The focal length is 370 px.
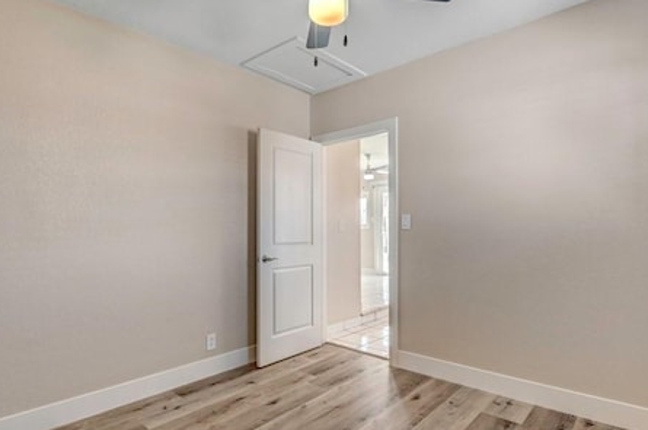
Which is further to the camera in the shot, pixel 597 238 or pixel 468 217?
pixel 468 217

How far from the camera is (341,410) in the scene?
94.5 inches

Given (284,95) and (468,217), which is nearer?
(468,217)

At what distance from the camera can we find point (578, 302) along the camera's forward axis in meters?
2.40

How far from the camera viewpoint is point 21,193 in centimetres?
207

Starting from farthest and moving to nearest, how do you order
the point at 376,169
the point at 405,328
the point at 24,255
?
the point at 376,169, the point at 405,328, the point at 24,255

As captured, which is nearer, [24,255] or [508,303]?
[24,255]

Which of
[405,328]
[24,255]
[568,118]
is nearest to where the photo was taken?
[24,255]

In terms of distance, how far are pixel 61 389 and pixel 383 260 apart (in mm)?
7875

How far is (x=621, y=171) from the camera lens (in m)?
2.31

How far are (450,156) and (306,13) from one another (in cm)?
148

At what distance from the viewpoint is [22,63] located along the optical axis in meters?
2.12

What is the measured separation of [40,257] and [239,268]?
144 cm

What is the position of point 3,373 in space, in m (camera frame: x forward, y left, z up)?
(1.97, 1.80, -0.89)

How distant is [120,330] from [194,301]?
562mm

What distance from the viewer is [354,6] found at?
2.41 m

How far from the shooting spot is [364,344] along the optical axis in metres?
3.71

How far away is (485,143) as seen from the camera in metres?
2.83

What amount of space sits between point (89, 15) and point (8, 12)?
447 mm

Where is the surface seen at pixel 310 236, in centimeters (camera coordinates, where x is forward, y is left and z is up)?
(362, 14, -22)

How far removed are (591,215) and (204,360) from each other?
2.89 m

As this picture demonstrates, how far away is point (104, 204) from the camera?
240 centimetres

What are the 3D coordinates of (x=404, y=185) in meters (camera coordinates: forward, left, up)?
(3.18, -0.66, 0.24)
